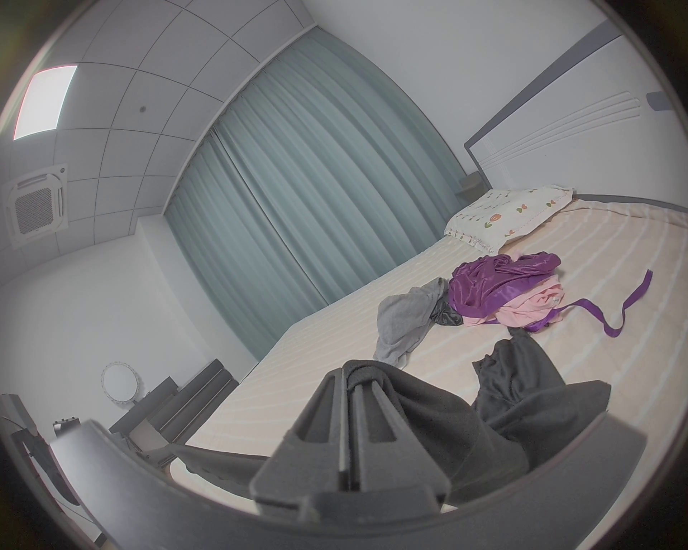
How far does the spot at pixel (x=204, y=335) lie from the point of view of this shot?
Answer:
81.5 inches.
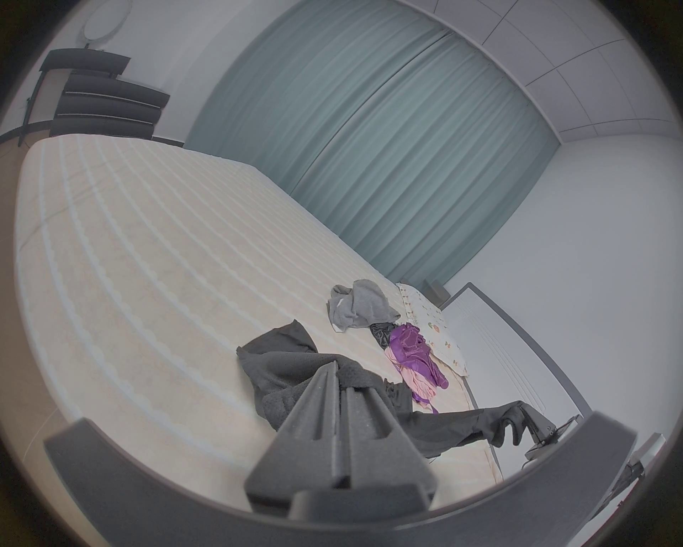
How far does the spot at pixel (x=359, y=249) lie from the point of view of this shot?
Answer:
66.9 inches.
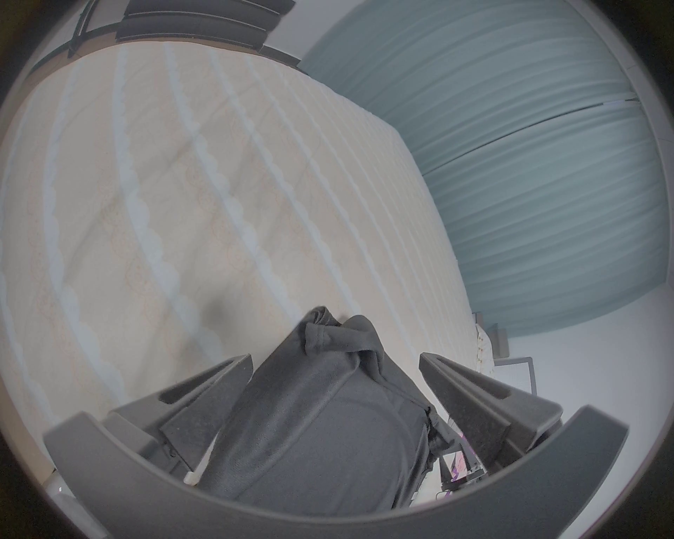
How far does the spot at pixel (x=396, y=122) lie from the point of view of this shot?
Answer:
42.7 inches.
